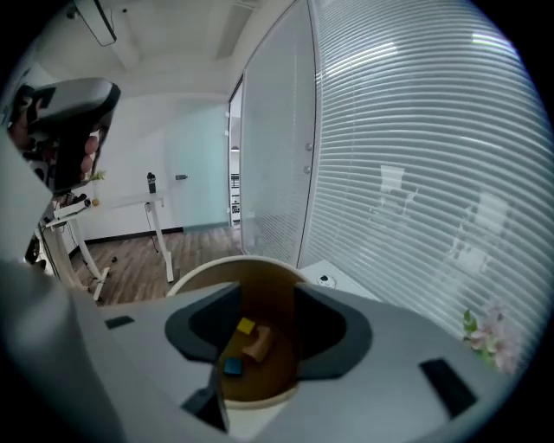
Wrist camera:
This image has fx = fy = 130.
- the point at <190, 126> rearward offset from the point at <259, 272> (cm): 138.1
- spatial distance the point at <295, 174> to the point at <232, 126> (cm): 208.4
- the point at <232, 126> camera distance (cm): 191.8
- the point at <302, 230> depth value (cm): 60.8
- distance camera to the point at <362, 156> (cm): 33.9
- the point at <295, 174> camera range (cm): 60.5
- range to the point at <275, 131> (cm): 70.1
